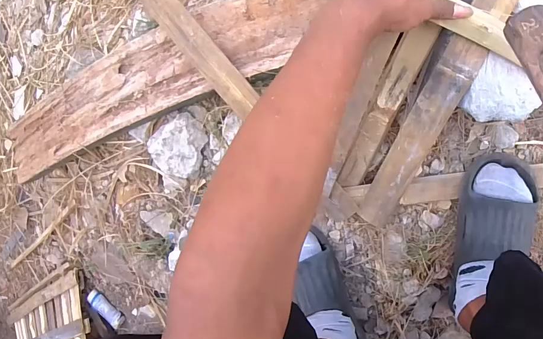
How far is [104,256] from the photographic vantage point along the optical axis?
64.6 cm

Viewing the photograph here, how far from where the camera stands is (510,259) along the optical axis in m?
0.307

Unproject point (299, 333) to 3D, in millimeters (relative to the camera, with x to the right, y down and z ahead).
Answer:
(26, 193, 407)

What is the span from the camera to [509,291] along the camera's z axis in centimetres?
28.4

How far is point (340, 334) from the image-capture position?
46.2cm

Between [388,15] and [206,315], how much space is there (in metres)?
0.243

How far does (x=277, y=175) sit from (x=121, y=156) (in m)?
0.459

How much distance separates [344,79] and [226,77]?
0.710ft

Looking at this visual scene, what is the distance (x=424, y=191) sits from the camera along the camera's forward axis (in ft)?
1.455

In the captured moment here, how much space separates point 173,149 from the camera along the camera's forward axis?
507 millimetres

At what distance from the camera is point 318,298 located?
0.482 m

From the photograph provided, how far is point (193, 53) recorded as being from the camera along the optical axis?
0.419 m

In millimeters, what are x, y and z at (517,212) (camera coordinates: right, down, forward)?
(296, 47, 373)

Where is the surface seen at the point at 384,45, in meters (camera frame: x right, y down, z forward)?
(0.111, -0.134, 0.362)

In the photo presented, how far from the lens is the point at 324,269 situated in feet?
1.623
